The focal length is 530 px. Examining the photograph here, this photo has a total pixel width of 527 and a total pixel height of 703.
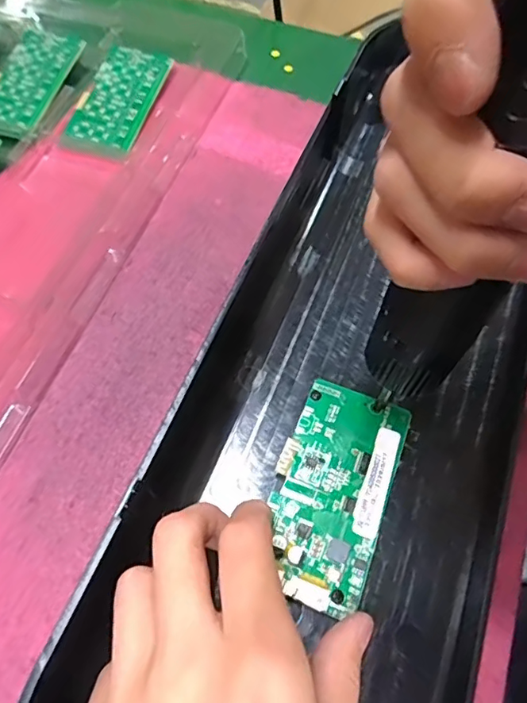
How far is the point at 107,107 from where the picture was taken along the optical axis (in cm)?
35.1

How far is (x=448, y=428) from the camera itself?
0.24 m

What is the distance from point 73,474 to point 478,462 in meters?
0.18

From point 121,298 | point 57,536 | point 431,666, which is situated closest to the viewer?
point 431,666

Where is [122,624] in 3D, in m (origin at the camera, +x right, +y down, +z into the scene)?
(-0.045, 0.088, 0.170)

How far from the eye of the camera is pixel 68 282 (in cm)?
28.8

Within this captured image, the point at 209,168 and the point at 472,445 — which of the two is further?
the point at 209,168

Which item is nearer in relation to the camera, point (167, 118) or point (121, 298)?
point (121, 298)

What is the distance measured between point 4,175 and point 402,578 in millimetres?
319

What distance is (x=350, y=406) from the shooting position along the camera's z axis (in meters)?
0.25

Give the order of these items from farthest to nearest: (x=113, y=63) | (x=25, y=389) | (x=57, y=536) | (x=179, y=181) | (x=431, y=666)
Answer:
(x=113, y=63), (x=179, y=181), (x=25, y=389), (x=57, y=536), (x=431, y=666)

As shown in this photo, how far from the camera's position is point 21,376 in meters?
0.26

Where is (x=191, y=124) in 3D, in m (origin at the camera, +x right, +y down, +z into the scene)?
(-0.048, -0.152, 0.352)

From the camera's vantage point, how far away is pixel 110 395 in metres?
0.26

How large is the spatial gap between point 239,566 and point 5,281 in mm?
209

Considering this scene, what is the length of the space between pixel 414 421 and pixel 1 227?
0.25m

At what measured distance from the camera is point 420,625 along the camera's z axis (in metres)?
0.21

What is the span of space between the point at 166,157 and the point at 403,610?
284 millimetres

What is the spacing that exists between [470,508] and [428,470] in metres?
0.02

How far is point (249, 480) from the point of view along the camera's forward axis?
0.23m

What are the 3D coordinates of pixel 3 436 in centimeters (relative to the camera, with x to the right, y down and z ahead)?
(-12.2, 4.0, 24.9)

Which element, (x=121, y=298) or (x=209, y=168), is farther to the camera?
(x=209, y=168)

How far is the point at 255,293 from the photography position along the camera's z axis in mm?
269
